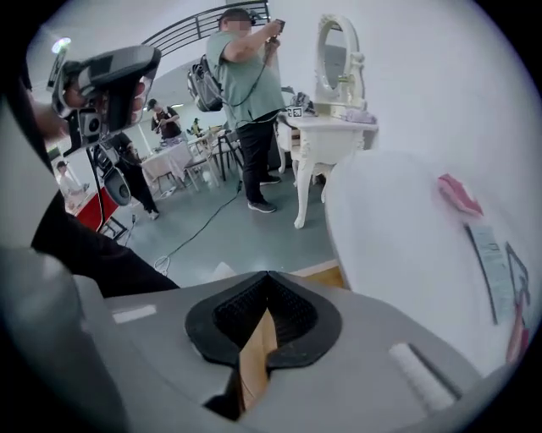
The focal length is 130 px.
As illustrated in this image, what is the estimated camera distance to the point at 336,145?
60.2 cm

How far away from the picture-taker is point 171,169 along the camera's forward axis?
5.469 feet

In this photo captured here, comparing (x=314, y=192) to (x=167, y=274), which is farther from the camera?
(x=314, y=192)

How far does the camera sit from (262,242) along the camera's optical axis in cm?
100.9

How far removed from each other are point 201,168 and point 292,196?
84.47 inches

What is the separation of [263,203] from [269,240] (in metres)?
0.385

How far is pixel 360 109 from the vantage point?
521 mm

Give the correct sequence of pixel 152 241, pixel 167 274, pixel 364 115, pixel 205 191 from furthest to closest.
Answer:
pixel 205 191 → pixel 152 241 → pixel 167 274 → pixel 364 115

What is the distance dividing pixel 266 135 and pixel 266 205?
0.616 m

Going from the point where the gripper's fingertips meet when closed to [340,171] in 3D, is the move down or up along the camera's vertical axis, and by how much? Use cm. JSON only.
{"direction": "up", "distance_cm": 11.9}

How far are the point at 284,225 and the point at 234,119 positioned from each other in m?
0.883

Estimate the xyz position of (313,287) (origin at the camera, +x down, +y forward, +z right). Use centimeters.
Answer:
(5.3, 8.2, 3.1)

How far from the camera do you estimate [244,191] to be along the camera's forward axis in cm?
154.0

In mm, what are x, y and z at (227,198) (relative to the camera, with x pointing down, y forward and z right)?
(-177, 1511, -533)

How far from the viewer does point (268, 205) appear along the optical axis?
1211 millimetres

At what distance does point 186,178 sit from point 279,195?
192.3 centimetres

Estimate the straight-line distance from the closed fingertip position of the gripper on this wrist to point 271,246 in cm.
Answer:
88.9

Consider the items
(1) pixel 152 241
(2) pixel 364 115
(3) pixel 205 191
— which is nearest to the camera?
(2) pixel 364 115

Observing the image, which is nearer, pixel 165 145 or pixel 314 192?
pixel 314 192

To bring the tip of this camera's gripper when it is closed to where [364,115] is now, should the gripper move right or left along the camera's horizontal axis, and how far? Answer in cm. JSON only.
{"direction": "right", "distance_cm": 49.2}

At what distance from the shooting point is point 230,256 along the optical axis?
95.7cm

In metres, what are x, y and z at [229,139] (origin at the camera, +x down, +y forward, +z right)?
(-0.947, 1.465, -0.525)

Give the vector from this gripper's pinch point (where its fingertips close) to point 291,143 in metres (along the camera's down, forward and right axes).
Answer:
(-0.439, 0.547, 0.123)

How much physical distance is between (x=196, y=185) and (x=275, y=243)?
1696 millimetres

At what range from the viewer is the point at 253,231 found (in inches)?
43.27

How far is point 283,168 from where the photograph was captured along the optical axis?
1.630m

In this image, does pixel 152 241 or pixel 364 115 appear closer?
pixel 364 115
